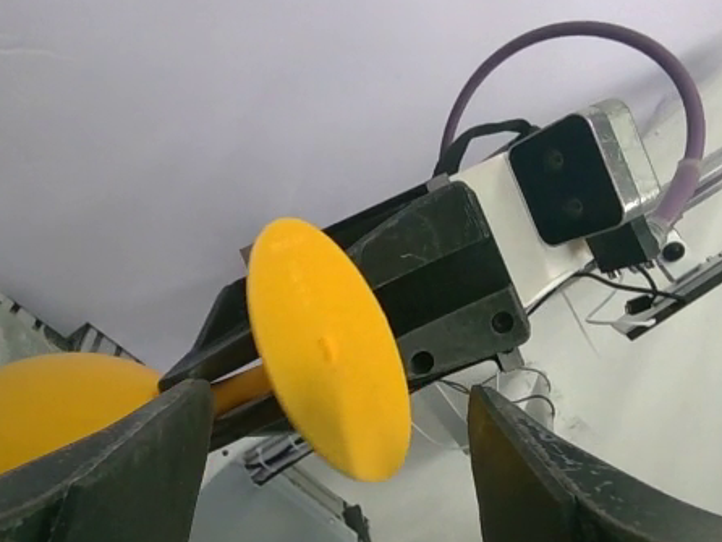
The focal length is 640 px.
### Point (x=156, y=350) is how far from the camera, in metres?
0.805 metres.

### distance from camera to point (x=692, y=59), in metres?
0.779 metres.

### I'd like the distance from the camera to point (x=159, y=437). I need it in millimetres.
115 millimetres.

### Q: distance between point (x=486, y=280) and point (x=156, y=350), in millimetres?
657 millimetres.

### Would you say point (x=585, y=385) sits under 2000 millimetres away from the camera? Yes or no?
Yes.

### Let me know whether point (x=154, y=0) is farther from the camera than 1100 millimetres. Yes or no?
No.

